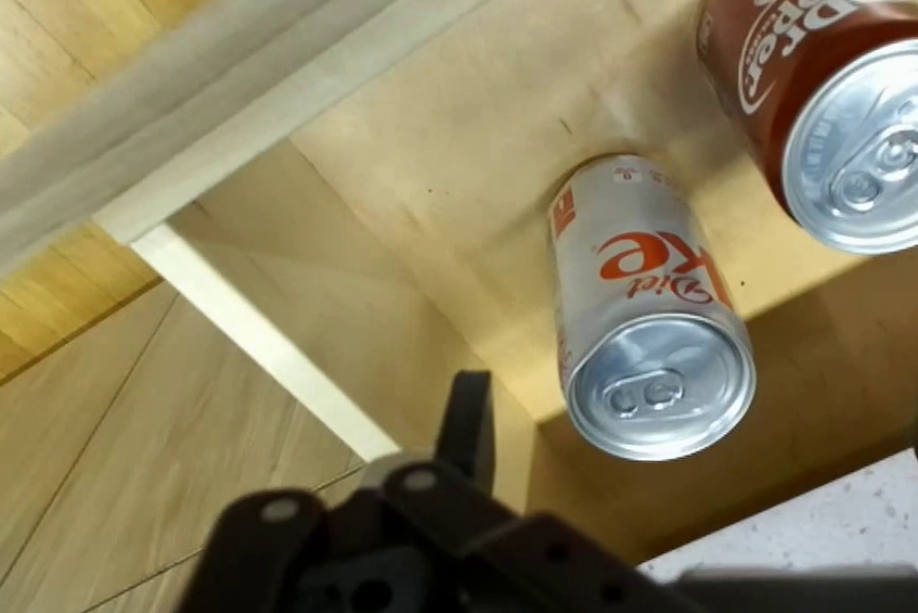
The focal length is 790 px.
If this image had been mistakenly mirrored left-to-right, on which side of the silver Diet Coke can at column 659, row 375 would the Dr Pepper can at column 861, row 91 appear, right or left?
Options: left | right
left
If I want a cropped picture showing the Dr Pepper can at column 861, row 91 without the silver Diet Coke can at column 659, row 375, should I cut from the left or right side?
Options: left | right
left
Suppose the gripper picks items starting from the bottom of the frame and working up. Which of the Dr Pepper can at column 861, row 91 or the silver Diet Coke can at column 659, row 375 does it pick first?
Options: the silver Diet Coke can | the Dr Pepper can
the silver Diet Coke can
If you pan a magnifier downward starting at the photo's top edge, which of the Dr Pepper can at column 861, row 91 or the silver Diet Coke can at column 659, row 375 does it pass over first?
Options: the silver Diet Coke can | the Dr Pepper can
the Dr Pepper can
